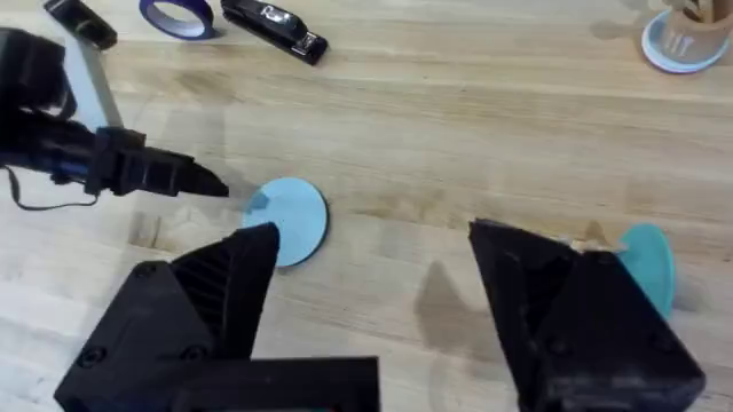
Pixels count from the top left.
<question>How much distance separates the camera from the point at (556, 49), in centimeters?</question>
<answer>Measured from the camera, the point at (556, 49) is 51.3 centimeters away.</answer>
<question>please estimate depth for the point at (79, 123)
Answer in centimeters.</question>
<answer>Looking through the camera, the point at (79, 123) is about 41.8 centimeters away.</answer>
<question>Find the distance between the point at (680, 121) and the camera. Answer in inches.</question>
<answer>The depth of the point at (680, 121) is 18.1 inches.</answer>
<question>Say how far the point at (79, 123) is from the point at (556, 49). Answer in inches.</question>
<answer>In the real scene, the point at (79, 123) and the point at (556, 49) are separated by 21.1 inches, point to point.</answer>
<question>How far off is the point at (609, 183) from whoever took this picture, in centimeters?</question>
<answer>Seen from the camera, the point at (609, 183) lies at a depth of 46.0 centimeters.</answer>
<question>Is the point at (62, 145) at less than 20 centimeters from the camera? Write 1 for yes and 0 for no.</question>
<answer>0</answer>
